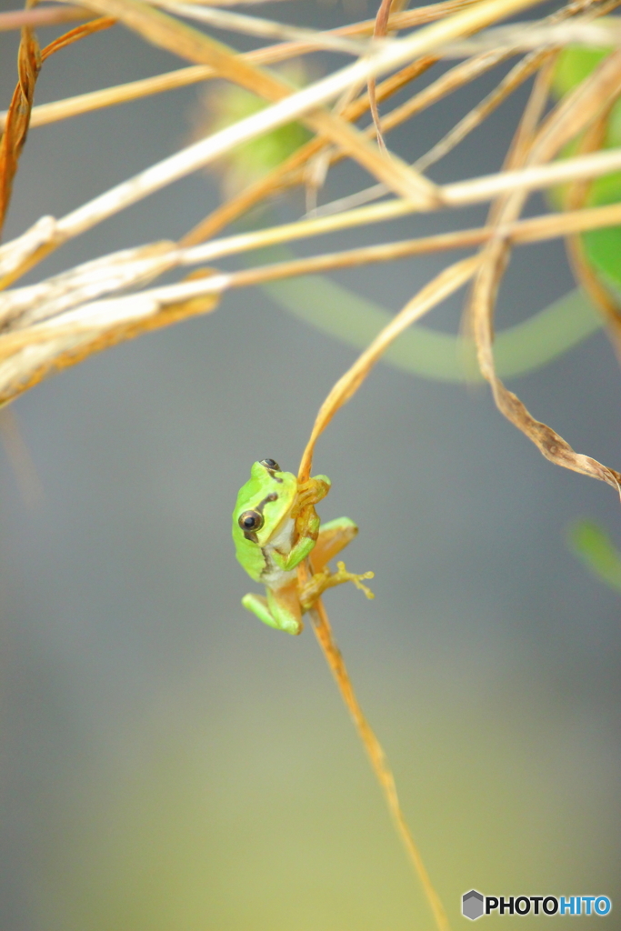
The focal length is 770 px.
How far does the green tree frog lie from the point of view of this shot?
A: 262 mm
B: 127 mm
B
Let me know the depth of the surface at (512,356).
A: 401 mm
B: 189 mm
C: 89 mm
B
Estimate the distance from the camera to the surface at (607,259).
A: 326 mm
B: 611 mm
C: 174 mm
D: 93 mm
D
Could you work out the distance between the green tree frog at (288,543) and the surface at (512,356)?
A: 90 mm
B: 27 mm
C: 15 mm
D: 50 mm
A
